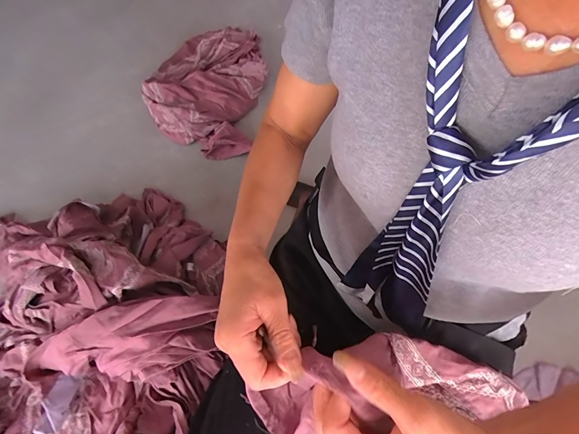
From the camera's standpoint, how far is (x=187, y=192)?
911mm

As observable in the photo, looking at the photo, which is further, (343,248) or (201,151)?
(201,151)

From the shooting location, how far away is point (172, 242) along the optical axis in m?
0.668

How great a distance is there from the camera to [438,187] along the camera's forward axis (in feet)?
0.627

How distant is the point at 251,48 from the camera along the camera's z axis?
111.8cm

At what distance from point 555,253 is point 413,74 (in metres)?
0.137

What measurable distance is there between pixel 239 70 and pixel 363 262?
94.8cm

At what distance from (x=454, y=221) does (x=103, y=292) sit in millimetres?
541

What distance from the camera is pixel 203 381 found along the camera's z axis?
0.528 metres

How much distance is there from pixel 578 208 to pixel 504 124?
60 millimetres

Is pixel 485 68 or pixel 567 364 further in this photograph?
pixel 567 364

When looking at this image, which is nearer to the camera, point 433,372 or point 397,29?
point 397,29

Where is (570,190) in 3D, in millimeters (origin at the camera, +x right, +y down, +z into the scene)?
(150, -14, 165)

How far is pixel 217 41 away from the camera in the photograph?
1.101 meters

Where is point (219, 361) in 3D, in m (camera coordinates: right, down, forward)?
(-0.121, 0.251, 0.535)

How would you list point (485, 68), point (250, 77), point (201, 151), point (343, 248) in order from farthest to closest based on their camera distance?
point (250, 77) → point (201, 151) → point (343, 248) → point (485, 68)

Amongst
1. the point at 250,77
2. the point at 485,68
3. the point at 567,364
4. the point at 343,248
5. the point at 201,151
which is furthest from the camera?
the point at 250,77

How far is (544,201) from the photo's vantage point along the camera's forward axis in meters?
0.174

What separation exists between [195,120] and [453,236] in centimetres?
89.0

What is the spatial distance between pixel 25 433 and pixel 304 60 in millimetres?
778

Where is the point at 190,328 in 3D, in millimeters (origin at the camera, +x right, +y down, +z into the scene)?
(-166, 188, 519)

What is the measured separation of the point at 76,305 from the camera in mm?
525

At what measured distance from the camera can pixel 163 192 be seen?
0.892m
